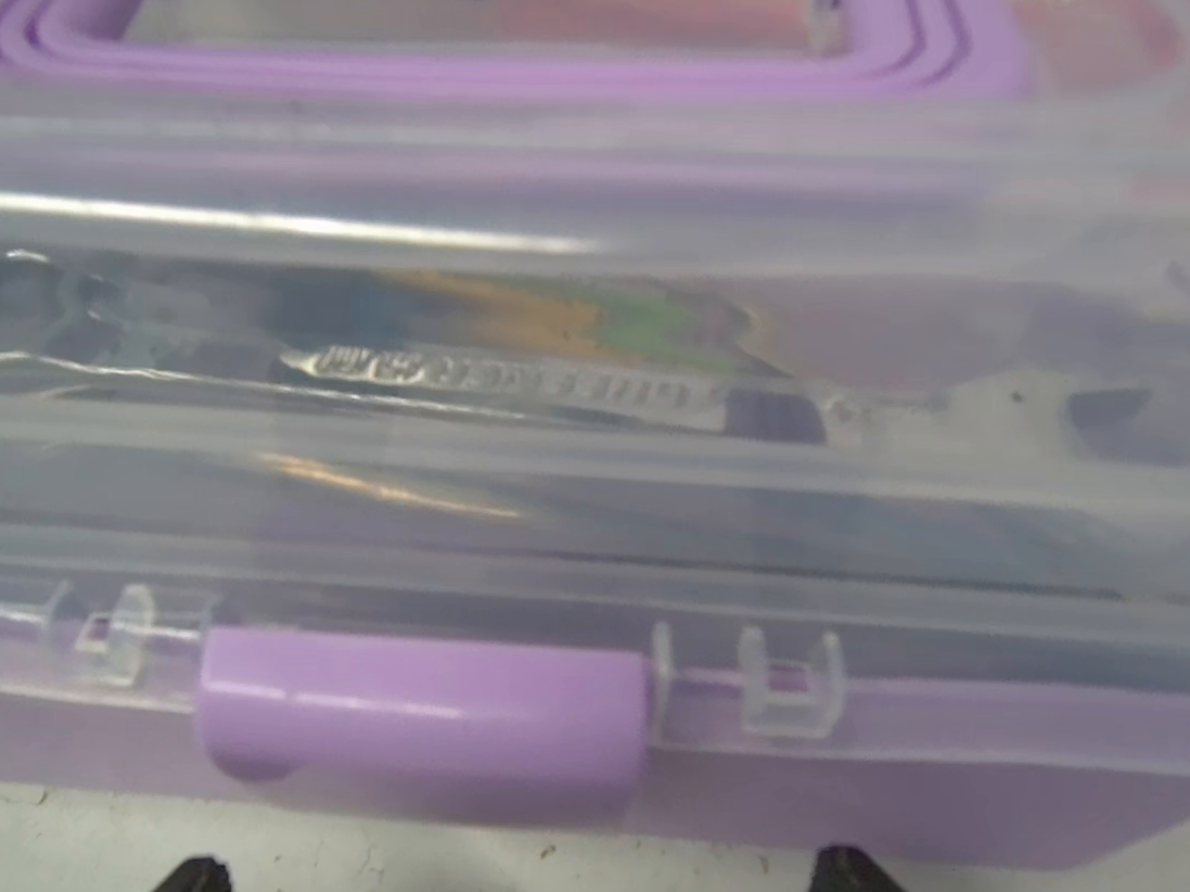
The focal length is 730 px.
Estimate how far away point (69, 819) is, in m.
0.150
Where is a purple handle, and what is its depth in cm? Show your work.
Location: (471, 731)
Endpoints: (196, 713), (647, 742)
Span in the image = √((647 - 196)² + (742 - 713)²) = 452 px
True span ≈ 5.1 cm
Distance from the camera = focal length × true span / span in the image = 730 × 5.1 / 452 = 8.2 cm
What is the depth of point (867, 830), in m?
0.133
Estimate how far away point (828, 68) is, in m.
0.082
